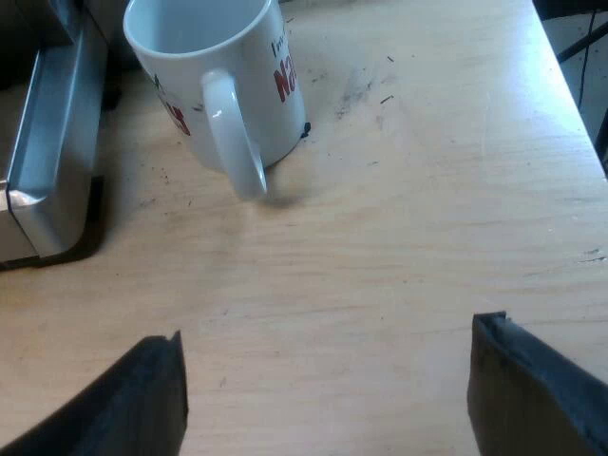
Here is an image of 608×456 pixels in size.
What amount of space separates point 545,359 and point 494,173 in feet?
0.841

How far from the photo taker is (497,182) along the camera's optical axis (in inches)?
12.94

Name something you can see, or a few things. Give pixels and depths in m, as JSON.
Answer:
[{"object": "white ceramic mug", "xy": [204, 80], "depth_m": 0.295}, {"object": "handle", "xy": [236, 138], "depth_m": 0.284}, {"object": "machine", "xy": [47, 151], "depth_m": 0.331}]

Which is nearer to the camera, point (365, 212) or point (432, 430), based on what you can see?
point (432, 430)

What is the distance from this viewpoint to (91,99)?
37.9 centimetres

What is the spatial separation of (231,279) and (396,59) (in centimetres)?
19.1

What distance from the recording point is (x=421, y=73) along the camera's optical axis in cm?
38.4

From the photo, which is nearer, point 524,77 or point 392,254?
point 392,254

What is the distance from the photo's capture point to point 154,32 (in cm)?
32.8

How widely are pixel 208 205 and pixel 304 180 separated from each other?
6.1 cm

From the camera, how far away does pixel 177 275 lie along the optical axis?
33.4cm

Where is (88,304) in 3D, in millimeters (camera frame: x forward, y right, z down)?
(334, -128, 38)

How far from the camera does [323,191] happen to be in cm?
34.7

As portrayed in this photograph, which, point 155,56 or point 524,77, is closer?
point 155,56

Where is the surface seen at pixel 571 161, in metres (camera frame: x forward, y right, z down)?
(0.327, 0.145, -0.043)

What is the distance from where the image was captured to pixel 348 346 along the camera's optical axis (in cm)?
29.3

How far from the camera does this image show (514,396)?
0.093m
